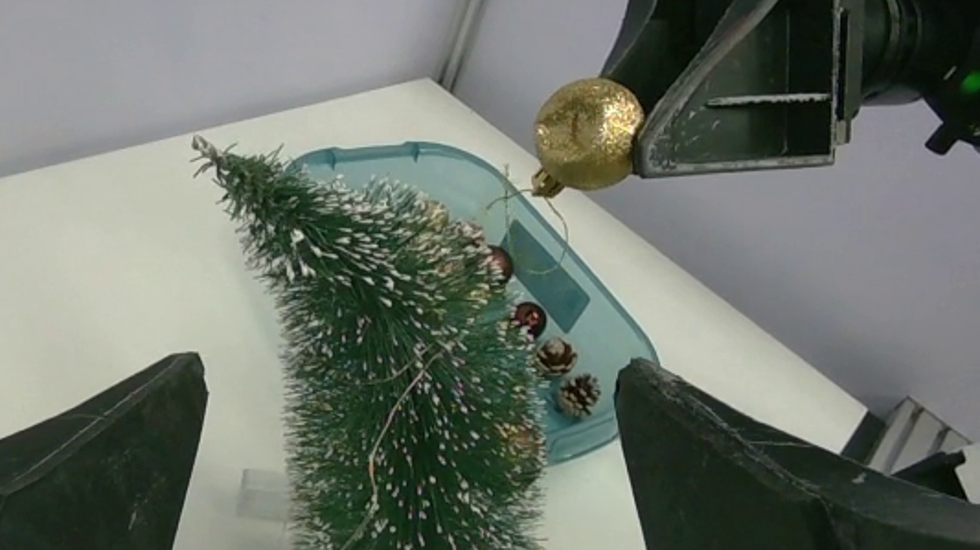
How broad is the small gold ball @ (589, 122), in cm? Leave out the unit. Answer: 3.2
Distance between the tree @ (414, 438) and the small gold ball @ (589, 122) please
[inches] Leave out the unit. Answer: 4.5
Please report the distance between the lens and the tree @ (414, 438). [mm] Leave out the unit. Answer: 221
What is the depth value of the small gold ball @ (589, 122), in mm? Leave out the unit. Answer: 229
